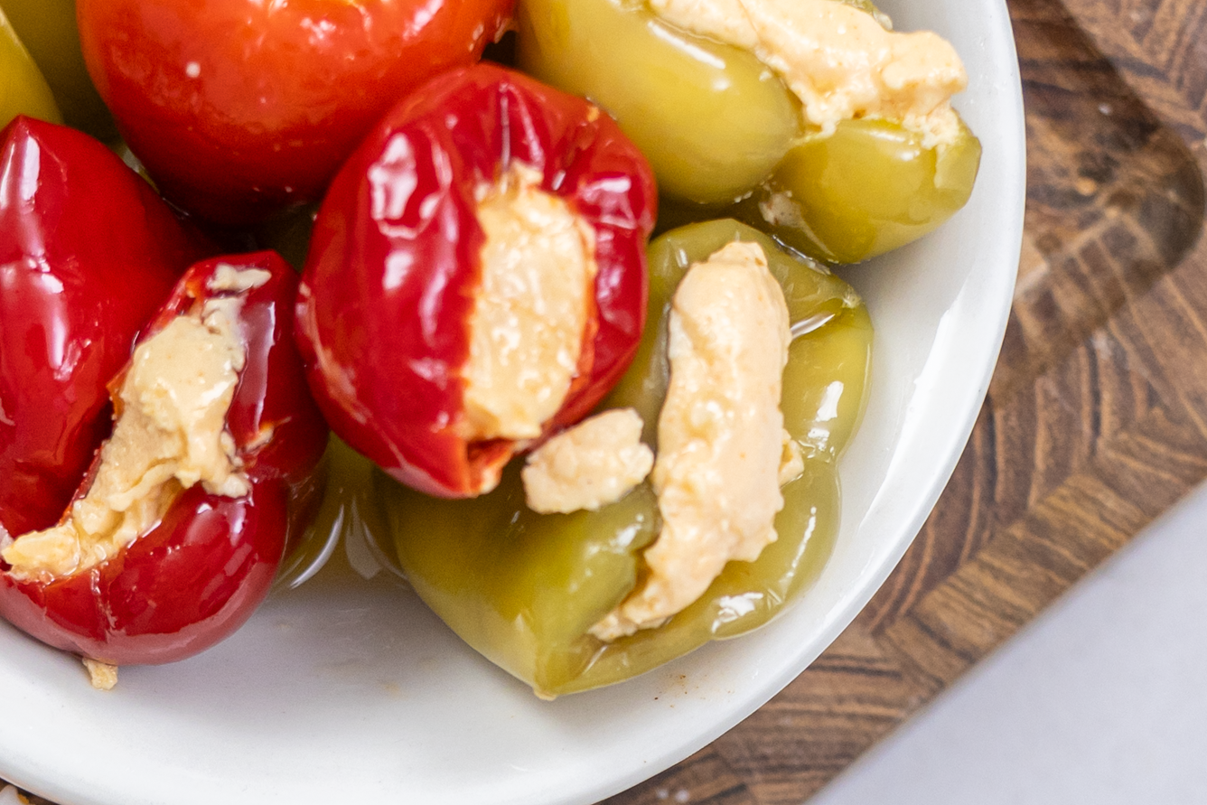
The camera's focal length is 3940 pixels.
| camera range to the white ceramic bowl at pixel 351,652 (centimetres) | 34.0 |
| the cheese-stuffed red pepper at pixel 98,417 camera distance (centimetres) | 31.4 |
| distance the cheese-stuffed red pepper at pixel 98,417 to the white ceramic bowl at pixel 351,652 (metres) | 0.037 |
